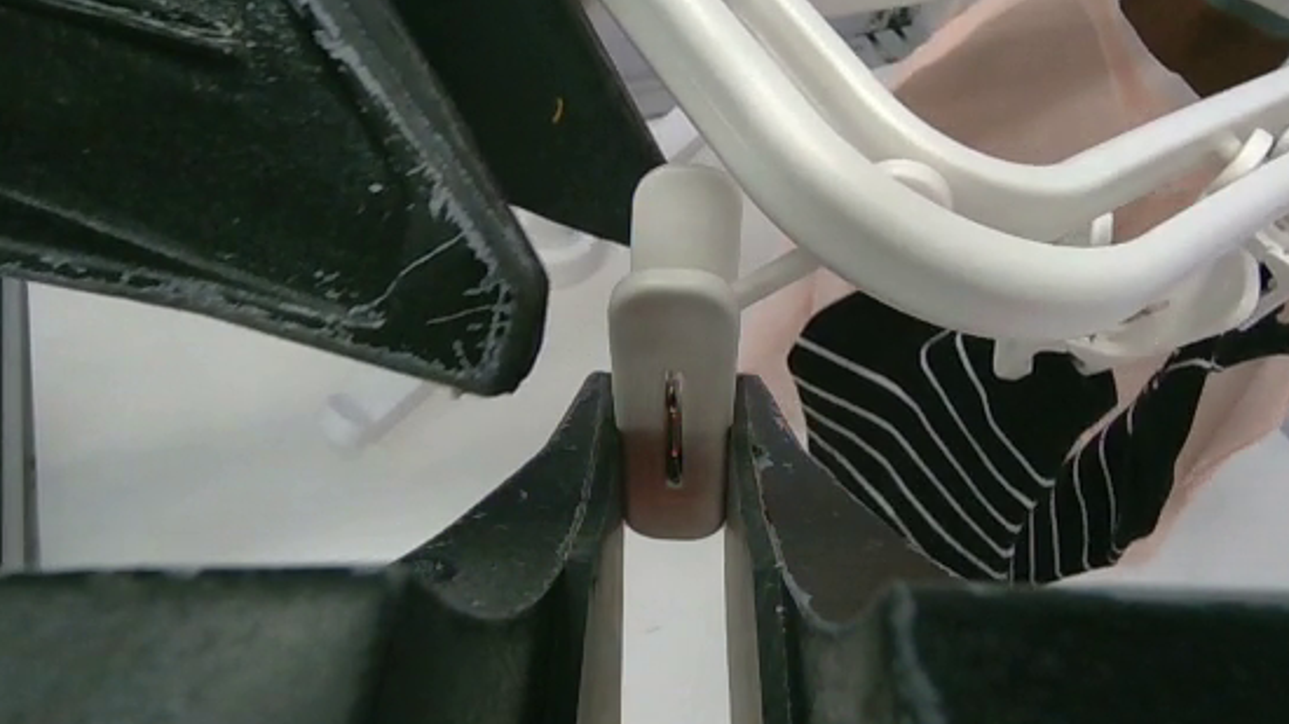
Operator: How much is the width of the white clip at pixel x=671, y=331 in centimetres? Digits only.
Robot: 1.5
Operator: What distance is the white clip at pixel x=671, y=331 from the camera at in centimetres? Digits only.
Robot: 10.7
